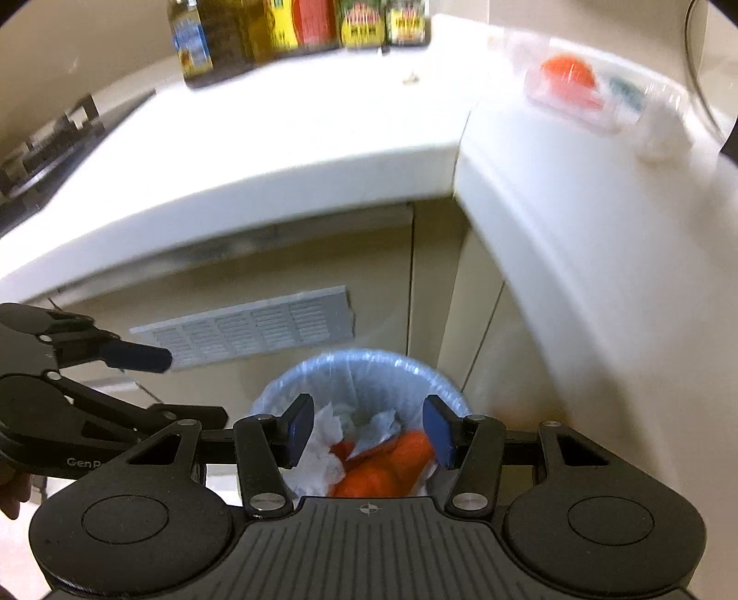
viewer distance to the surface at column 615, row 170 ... 6.6 inches
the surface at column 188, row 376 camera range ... 15.1 inches
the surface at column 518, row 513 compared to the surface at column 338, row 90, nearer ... The surface at column 518, row 513
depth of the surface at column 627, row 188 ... 6.1 inches
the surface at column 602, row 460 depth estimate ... 2.5 inches
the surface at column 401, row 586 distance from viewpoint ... 1.5 inches
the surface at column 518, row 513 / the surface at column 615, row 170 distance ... 8.8 inches
